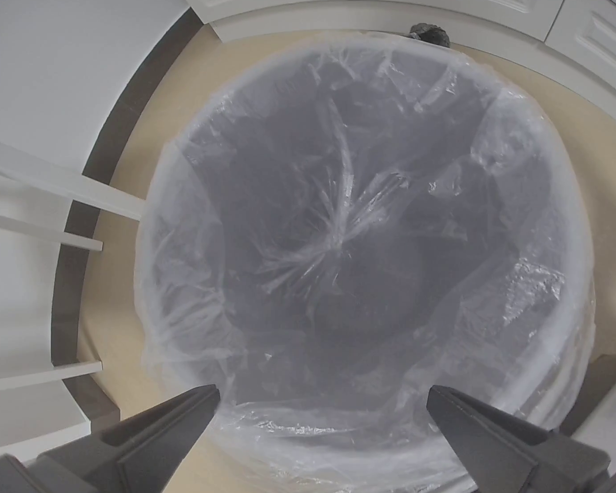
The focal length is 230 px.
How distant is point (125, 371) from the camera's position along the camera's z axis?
0.420 metres

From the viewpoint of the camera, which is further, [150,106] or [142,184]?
[150,106]

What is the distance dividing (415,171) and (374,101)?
0.057 m

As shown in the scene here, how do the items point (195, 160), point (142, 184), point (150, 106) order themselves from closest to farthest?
point (195, 160) → point (142, 184) → point (150, 106)

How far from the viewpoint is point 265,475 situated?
285 millimetres

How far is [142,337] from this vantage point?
41.7 cm

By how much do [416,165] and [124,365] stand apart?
2.247ft

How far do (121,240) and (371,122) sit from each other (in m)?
0.629

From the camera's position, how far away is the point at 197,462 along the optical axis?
0.324m

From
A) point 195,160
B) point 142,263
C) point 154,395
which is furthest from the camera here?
point 154,395

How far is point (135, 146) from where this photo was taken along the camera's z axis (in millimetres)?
566

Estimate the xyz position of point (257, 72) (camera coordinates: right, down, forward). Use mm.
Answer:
(-33, -114, 132)

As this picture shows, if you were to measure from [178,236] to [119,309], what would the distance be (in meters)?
0.522

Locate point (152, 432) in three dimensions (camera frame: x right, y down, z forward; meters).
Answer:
(-0.047, 0.052, 0.046)

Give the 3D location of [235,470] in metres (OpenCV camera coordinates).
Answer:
(-0.148, 0.418, 0.301)

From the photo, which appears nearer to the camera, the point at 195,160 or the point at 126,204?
the point at 195,160

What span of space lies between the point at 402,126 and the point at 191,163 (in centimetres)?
13.6

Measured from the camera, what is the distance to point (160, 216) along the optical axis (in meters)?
0.128

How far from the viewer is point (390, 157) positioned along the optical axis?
5.89 inches

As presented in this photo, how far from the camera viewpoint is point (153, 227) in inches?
4.93

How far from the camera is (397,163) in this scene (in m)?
0.152

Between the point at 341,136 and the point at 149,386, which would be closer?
the point at 341,136

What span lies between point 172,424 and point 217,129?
161 millimetres
